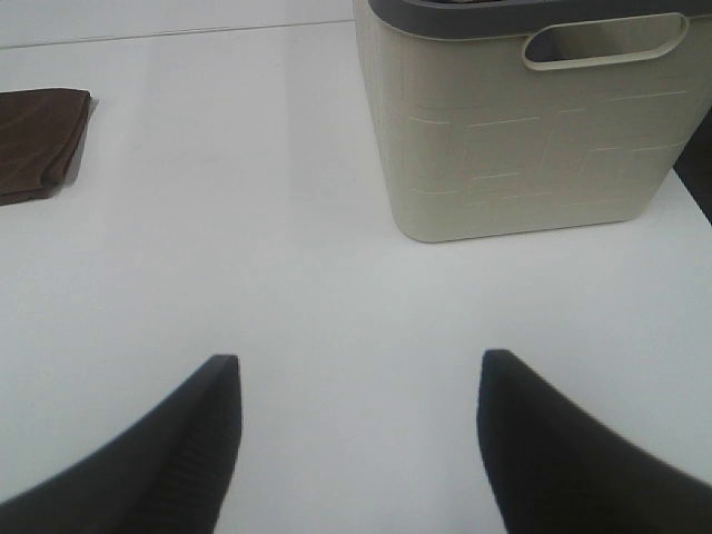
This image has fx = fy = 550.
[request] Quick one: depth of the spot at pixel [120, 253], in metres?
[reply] 0.463 metres
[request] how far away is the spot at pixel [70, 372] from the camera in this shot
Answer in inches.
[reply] 15.5 inches
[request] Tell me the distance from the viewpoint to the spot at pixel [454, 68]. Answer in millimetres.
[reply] 316 millimetres
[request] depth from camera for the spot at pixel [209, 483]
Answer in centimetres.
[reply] 9.7 centimetres
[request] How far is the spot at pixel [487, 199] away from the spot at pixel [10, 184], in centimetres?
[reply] 41.7 centimetres
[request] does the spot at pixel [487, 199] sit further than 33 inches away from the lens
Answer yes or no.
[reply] no
